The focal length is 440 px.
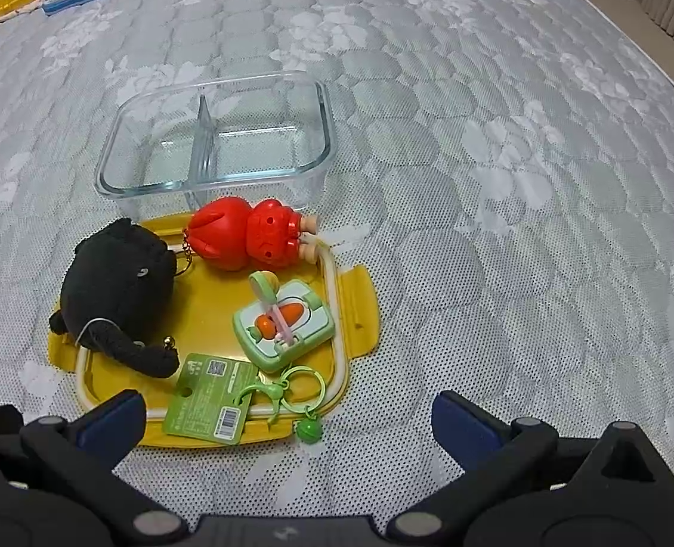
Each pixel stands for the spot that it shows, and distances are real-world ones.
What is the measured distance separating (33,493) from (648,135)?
0.653 metres

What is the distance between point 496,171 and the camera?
0.394 metres

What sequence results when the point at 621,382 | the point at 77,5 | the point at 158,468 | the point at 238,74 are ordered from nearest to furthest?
1. the point at 158,468
2. the point at 621,382
3. the point at 238,74
4. the point at 77,5

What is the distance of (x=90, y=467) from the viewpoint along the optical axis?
63 millimetres

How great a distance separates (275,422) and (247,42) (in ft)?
1.529

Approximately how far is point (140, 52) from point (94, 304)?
42.7 centimetres

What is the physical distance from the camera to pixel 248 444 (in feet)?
0.833

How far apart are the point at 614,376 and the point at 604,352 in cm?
2.1

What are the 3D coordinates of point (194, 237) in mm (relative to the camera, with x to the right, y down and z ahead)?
(-96, -25, 288)

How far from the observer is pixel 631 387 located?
0.930ft

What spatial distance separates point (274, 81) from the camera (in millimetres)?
453

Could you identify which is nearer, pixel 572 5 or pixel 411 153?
pixel 411 153

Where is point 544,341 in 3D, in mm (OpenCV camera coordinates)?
(155, 49, 302)

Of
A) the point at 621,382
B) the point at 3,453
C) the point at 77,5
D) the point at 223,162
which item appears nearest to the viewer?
the point at 3,453

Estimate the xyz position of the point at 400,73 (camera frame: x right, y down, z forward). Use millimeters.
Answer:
(78, -230, 474)

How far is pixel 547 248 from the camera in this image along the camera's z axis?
35.0 cm

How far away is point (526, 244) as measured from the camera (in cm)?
35.1

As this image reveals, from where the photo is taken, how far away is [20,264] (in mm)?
312

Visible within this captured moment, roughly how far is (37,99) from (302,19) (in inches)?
14.64

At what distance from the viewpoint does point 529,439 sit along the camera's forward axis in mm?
82

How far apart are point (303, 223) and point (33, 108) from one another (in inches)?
16.42

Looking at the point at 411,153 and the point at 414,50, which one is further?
the point at 414,50

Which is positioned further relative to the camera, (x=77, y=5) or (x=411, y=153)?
(x=77, y=5)
